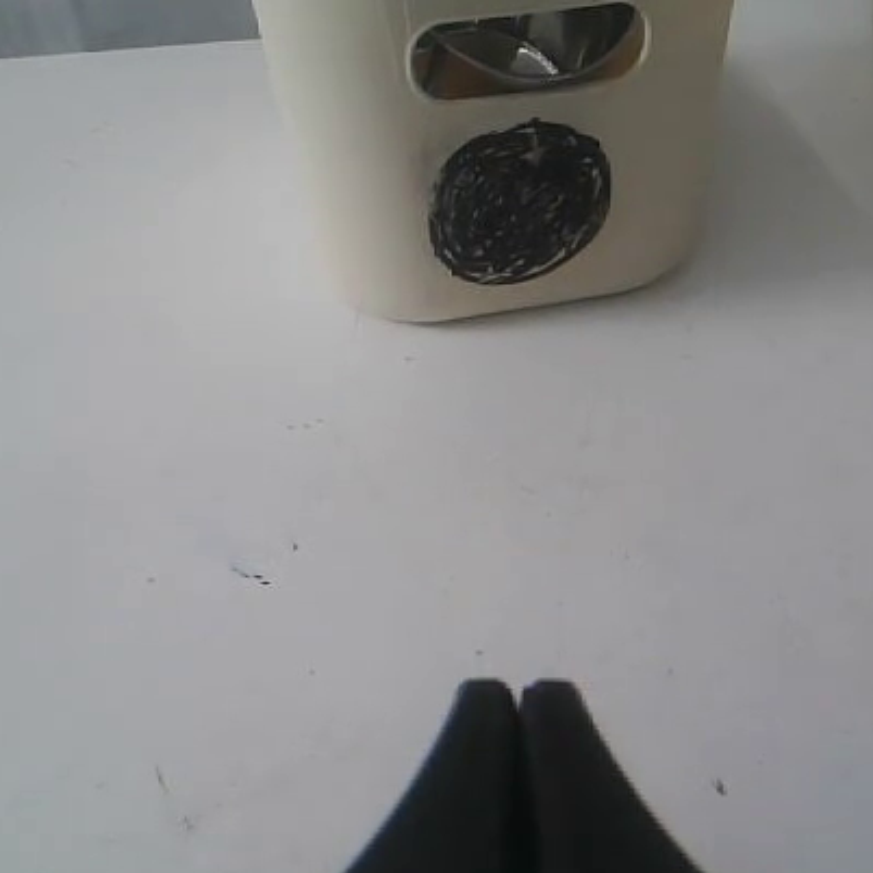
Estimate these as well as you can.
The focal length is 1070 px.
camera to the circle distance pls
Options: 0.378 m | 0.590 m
0.378 m
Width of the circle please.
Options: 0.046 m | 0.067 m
0.067 m
